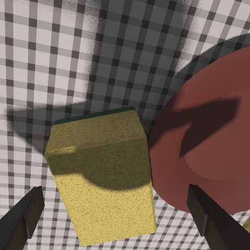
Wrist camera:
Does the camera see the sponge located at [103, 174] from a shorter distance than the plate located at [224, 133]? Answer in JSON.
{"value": true}
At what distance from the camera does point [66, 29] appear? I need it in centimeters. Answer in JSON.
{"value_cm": 13}
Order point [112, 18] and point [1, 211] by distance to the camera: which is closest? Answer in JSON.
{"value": "point [112, 18]"}
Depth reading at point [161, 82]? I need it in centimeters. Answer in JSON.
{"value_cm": 15}
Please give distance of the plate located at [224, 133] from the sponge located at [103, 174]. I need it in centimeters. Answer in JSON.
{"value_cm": 10}
